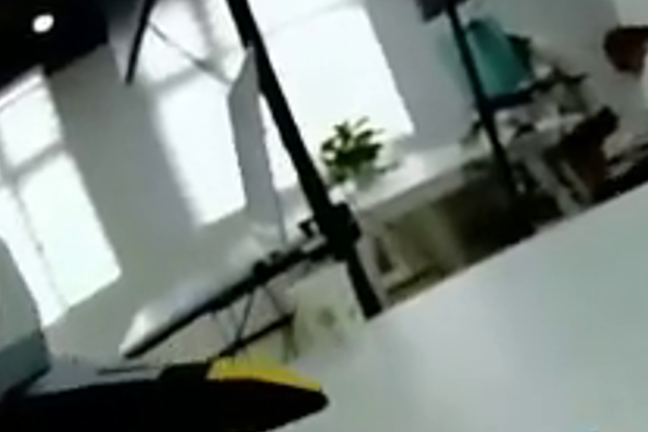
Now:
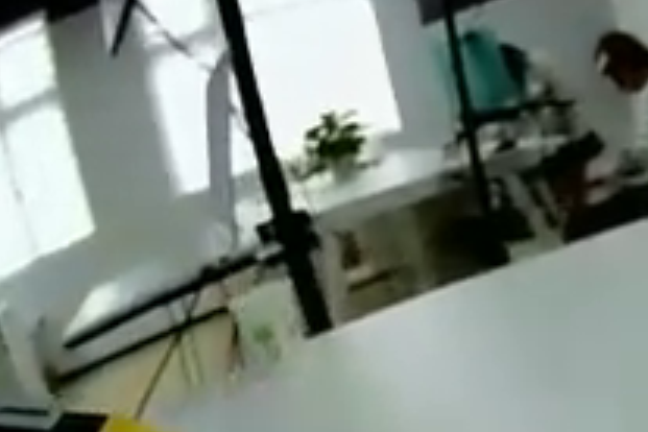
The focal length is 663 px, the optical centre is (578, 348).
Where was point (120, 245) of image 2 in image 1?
[151, 280]
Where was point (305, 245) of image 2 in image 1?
[349, 236]
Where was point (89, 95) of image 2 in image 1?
[96, 141]
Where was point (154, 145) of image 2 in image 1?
[169, 180]
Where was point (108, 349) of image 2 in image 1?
hidden
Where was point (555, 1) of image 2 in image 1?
out of view
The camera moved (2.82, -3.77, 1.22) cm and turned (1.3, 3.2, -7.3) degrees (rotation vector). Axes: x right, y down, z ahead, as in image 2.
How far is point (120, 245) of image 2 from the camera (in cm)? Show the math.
Same point in image 1: (151, 280)
Lens distortion: too large to triangulate
Depth by eye ≈ 340.2 cm
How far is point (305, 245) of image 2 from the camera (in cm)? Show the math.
Same point in image 1: (349, 236)
Lens distortion: too large to triangulate
Depth by eye ≈ 86.0 cm
